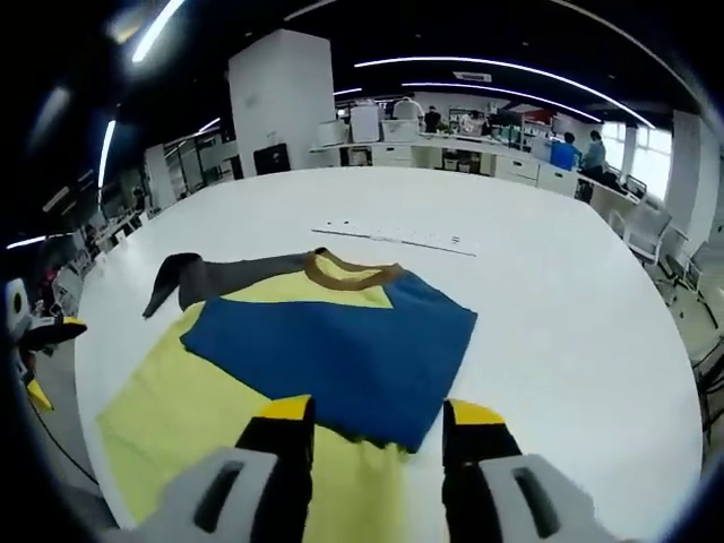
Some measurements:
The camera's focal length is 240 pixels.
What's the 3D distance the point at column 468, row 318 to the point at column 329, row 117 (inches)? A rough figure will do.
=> ~135 inches
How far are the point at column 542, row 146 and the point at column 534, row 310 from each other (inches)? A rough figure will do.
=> ~103 inches
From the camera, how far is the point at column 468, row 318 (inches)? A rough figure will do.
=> ~9 inches
